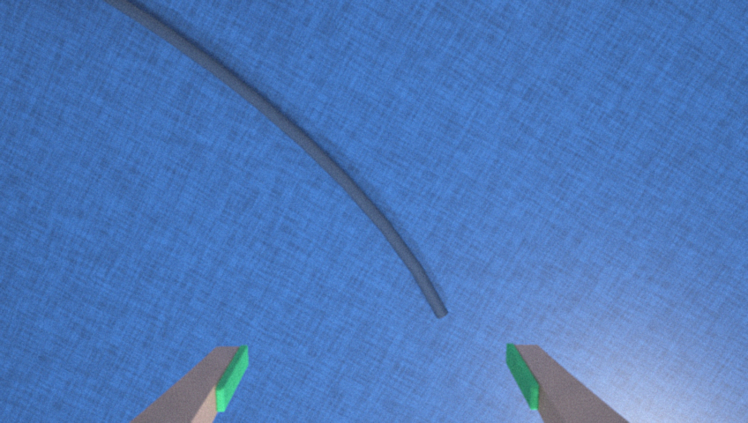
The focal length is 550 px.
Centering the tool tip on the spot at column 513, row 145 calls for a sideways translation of 66 mm right.
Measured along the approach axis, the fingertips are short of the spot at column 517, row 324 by 124 mm.
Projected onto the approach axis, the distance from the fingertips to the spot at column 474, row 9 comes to 126 mm.
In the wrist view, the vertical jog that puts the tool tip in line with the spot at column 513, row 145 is 50 mm up.
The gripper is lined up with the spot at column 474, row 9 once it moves 46 mm right and 113 mm up.
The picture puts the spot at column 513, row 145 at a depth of 264 mm.
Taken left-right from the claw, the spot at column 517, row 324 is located 72 mm right.
